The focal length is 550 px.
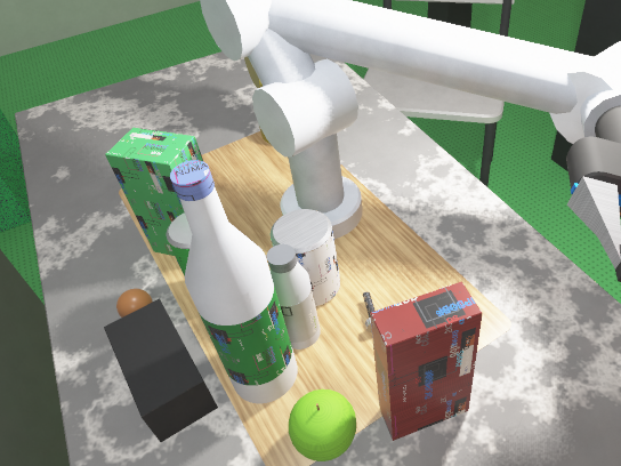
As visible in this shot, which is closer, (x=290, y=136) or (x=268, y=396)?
(x=268, y=396)

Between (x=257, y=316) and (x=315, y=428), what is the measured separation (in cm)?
12.2

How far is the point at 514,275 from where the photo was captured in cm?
69.4

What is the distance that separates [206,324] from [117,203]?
0.449 meters

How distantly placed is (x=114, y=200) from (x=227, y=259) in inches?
19.96

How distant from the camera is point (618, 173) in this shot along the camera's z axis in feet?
1.417

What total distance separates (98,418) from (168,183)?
280mm

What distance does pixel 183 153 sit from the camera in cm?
68.4

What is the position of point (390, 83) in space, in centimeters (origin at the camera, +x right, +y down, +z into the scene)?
(24.8, -45.8, 165.9)

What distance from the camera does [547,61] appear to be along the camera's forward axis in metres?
0.569

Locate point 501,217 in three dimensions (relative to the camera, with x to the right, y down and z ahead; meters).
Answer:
(0.278, -0.022, 0.771)

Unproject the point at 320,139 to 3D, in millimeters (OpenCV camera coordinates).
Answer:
(13, -117, 690)

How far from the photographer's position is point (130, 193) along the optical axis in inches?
28.92

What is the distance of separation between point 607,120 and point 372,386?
376 mm

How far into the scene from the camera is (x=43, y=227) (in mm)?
891

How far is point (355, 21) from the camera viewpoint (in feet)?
2.006

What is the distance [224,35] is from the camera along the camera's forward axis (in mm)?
665

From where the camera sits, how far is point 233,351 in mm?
547

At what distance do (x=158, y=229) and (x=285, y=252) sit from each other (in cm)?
26.4
